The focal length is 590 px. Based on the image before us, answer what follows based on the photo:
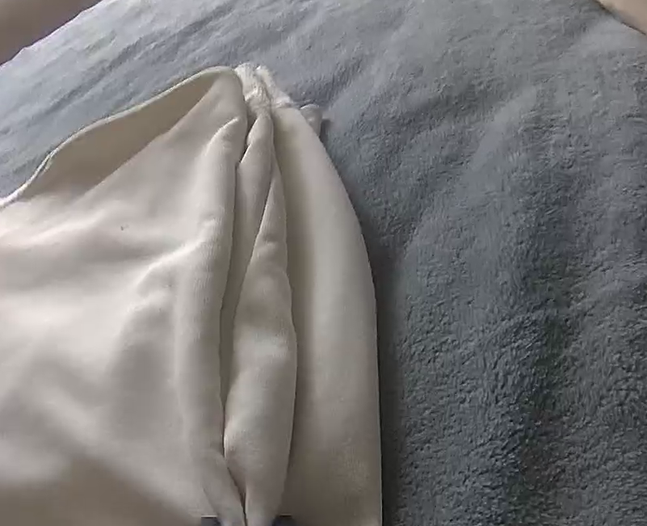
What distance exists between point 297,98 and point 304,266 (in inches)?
6.02

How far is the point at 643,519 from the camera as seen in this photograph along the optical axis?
0.434 ft

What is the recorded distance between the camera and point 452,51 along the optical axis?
1.065 ft

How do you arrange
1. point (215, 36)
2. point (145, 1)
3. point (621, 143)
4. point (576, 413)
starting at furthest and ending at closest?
1. point (145, 1)
2. point (215, 36)
3. point (621, 143)
4. point (576, 413)

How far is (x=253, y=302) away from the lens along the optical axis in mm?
216

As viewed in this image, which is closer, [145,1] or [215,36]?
[215,36]

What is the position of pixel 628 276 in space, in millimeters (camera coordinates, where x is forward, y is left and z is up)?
(185, -103, 0)

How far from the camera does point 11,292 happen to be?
265mm

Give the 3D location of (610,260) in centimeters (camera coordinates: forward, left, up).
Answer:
(19.3, -9.9, 0.5)

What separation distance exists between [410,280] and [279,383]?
64 mm

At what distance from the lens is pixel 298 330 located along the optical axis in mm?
209

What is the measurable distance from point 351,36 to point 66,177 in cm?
20.2

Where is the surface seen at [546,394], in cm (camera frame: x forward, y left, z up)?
(16.7, -6.7, -3.6)

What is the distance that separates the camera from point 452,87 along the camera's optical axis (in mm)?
297

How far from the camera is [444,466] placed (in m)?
0.163

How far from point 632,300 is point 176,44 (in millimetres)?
454

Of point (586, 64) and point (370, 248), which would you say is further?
point (586, 64)

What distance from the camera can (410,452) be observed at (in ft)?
0.561

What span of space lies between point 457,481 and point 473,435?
0.59 inches

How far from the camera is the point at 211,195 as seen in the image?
0.828ft

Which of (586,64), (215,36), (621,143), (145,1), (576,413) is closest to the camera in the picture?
(576,413)

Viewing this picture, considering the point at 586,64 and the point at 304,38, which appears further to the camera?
the point at 304,38

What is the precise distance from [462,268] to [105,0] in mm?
834
